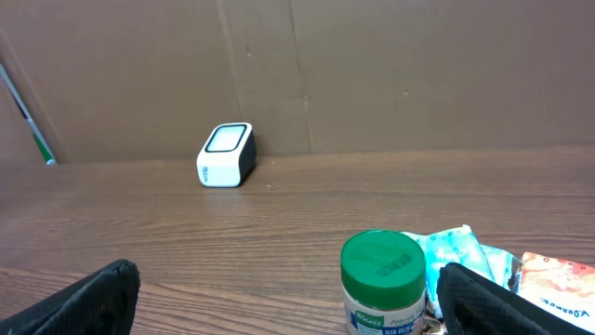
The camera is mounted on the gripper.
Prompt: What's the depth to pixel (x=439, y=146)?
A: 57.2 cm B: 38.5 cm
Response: A

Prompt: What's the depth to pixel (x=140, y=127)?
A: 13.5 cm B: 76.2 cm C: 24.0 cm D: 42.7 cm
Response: B

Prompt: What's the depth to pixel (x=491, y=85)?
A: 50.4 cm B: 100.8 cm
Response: A

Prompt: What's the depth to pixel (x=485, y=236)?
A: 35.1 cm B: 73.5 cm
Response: A

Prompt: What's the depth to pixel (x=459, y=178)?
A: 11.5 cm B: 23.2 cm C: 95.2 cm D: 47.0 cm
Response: D

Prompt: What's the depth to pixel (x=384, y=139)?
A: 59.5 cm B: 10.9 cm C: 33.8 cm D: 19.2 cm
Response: A

